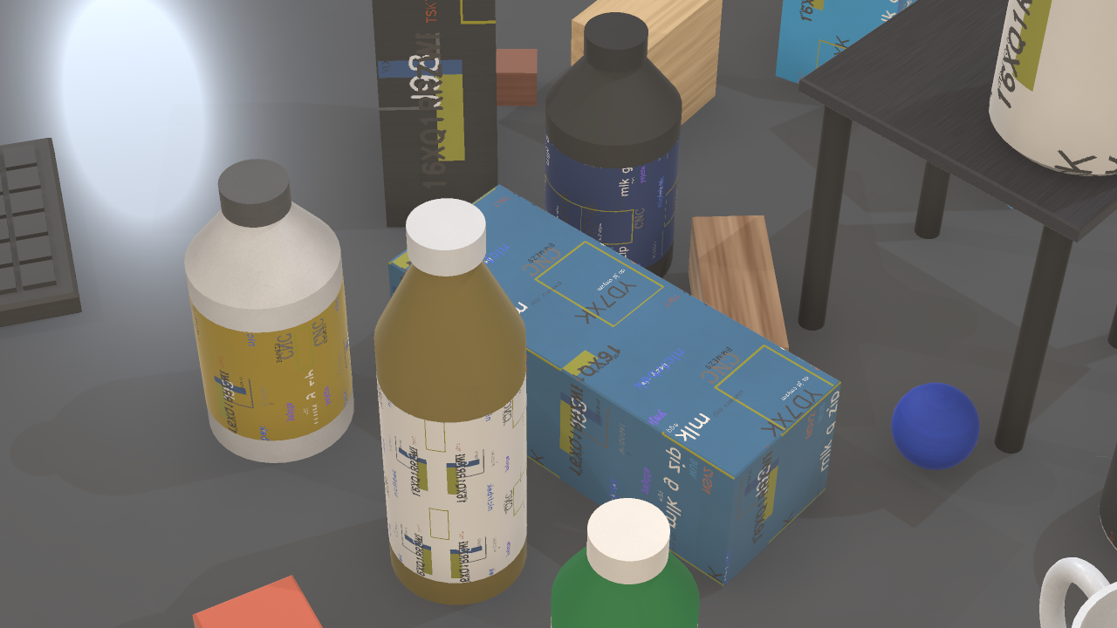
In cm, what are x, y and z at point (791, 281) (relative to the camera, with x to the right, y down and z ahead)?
(11.7, -1.7, 102.1)

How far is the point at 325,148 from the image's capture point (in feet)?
3.592

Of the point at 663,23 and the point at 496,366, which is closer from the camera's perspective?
the point at 496,366

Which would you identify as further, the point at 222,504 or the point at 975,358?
the point at 975,358

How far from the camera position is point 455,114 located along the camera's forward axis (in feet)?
3.276

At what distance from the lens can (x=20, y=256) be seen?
100.4cm

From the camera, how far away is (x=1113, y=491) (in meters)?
0.881

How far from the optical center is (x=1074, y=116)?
82.5cm

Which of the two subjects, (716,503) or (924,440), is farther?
(924,440)

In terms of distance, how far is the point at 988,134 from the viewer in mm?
871

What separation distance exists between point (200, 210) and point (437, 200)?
320 mm

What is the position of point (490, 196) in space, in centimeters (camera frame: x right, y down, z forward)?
(-3.2, -5.5, 95.6)

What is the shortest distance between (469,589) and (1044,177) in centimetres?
29.9

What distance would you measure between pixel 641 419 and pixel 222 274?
18.9 cm

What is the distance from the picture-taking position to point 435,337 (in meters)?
0.771

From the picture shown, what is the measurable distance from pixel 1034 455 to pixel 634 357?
201mm

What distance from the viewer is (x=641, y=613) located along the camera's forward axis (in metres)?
0.736
